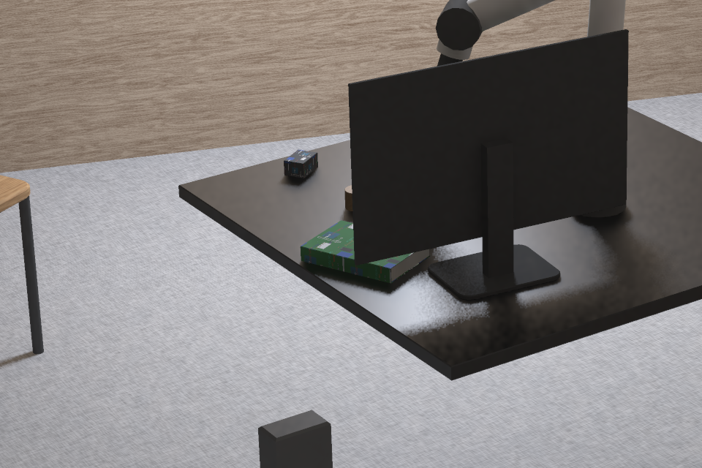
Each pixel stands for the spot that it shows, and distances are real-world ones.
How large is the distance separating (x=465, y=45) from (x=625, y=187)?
0.44 m

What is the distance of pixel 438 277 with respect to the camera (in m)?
4.79

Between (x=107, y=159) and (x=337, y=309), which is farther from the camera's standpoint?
(x=107, y=159)

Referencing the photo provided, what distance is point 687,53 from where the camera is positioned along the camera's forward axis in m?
7.76

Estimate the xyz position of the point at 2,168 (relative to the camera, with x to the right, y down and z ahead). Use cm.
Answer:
(-103.7, -19.5, 741.1)

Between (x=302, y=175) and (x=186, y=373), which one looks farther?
(x=186, y=373)

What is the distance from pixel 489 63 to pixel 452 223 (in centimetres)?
31.8

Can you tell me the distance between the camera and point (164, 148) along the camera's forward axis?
750.0 cm

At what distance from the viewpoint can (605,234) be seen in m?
4.97

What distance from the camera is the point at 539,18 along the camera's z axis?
7603 mm

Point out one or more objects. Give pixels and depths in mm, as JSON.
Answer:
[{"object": "box", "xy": [300, 164], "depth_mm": 5273}]

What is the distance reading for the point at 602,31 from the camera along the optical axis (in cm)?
490.1

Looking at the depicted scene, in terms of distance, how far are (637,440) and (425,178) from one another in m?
1.38

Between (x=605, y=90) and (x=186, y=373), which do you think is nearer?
(x=605, y=90)

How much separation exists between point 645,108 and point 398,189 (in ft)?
10.46

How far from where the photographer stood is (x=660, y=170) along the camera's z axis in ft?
17.26

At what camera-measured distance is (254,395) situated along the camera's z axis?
19.910ft

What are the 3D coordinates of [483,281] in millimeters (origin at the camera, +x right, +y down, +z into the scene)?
(254, 92, 4767)
